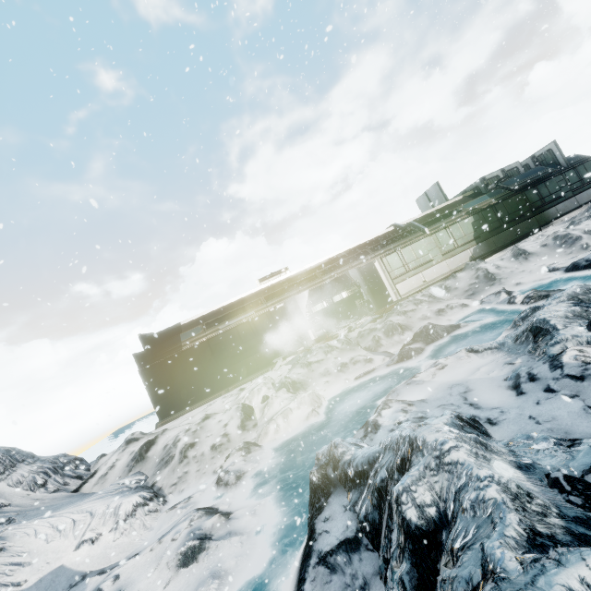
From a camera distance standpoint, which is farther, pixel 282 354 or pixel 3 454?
pixel 282 354

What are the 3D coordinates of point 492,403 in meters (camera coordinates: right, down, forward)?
(3.32, 1.81, 4.98)

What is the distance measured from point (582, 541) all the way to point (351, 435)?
5.41 meters

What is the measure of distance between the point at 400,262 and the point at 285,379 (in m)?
10.6

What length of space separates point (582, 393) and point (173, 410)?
1525 centimetres

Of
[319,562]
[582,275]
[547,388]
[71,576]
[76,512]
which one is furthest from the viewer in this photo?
[582,275]

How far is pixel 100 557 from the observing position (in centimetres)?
584

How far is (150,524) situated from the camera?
649 centimetres

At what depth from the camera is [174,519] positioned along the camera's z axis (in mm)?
6258

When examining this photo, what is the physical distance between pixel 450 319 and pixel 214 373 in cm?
1126

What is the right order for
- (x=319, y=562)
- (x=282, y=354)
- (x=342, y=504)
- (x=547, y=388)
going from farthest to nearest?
(x=282, y=354)
(x=547, y=388)
(x=342, y=504)
(x=319, y=562)

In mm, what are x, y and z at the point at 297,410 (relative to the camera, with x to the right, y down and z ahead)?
(69, 3416, 8781)

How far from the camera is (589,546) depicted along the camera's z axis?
1.77 meters

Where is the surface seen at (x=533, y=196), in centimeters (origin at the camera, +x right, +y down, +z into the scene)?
(1553, -648, 1930)

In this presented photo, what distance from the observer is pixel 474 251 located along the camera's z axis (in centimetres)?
1816

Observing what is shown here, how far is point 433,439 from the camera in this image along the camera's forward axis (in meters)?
2.71

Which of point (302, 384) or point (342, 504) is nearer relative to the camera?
point (342, 504)

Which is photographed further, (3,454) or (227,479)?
(3,454)

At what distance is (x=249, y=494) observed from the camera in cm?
606

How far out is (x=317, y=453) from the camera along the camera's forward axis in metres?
5.02

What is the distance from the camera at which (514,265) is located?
44.2 feet

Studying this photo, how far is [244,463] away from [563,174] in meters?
26.1

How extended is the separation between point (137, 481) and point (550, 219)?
1020 inches
